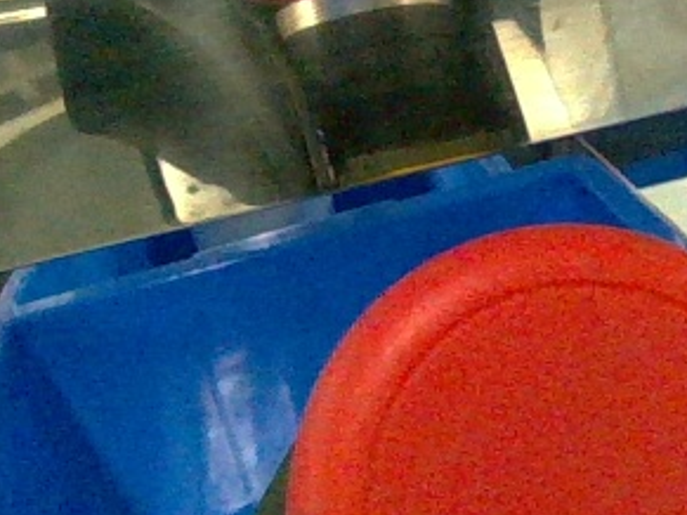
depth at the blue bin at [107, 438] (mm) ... 575
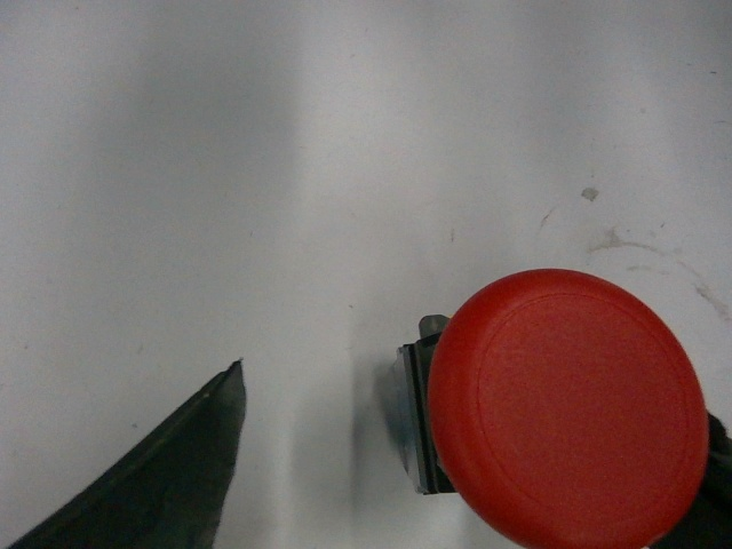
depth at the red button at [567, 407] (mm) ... 62
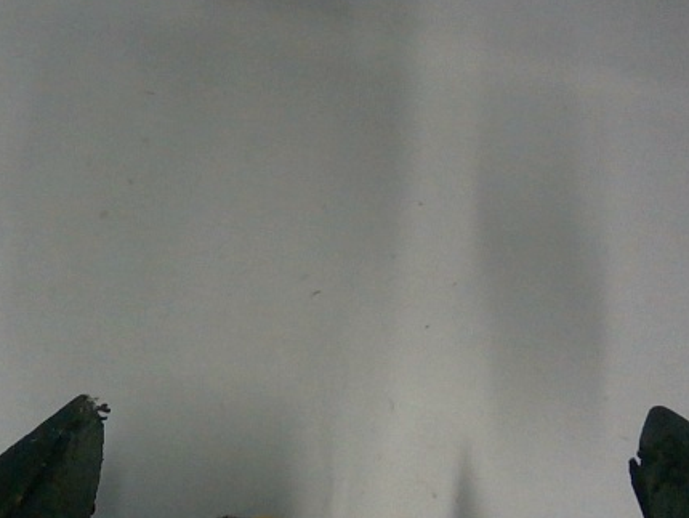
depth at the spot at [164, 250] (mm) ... 177
